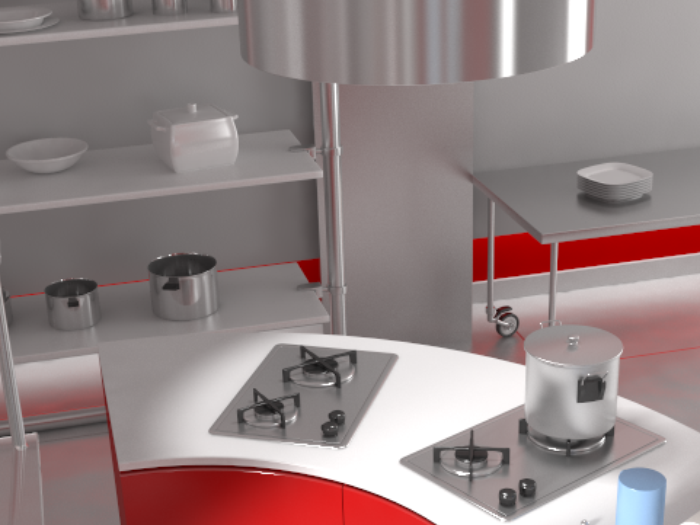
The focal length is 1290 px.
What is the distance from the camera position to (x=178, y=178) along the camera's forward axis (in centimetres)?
417

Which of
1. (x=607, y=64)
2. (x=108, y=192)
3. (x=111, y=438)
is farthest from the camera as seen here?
(x=607, y=64)

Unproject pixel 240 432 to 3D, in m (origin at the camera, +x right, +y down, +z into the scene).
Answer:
(-0.22, 0.35, 2.64)

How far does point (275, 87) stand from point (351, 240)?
636 mm

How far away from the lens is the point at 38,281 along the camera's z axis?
184 inches

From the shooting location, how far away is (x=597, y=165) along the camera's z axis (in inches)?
185

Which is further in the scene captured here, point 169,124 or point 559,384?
point 169,124

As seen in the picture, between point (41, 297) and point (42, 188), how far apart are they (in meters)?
0.62

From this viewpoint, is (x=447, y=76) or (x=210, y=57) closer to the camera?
(x=447, y=76)

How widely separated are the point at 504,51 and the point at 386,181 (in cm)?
268

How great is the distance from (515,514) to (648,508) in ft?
0.82

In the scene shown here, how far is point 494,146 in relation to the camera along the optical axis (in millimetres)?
4947

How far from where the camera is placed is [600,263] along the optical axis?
559 centimetres

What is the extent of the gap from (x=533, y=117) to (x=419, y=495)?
2789 millimetres

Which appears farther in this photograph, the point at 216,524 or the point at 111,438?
the point at 111,438

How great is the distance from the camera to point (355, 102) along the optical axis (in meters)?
4.68

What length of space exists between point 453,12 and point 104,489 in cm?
254

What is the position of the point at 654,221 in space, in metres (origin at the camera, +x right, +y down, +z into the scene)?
(1.01, -0.13, 4.35)

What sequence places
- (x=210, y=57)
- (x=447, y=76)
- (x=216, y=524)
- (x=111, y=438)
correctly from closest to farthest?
(x=447, y=76) < (x=216, y=524) < (x=111, y=438) < (x=210, y=57)

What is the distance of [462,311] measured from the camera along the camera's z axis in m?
5.08

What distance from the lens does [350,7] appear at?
82.6 inches

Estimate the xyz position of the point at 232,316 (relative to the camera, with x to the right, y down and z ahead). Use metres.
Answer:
(-0.40, 0.18, 4.40)

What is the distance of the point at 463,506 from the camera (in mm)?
2351
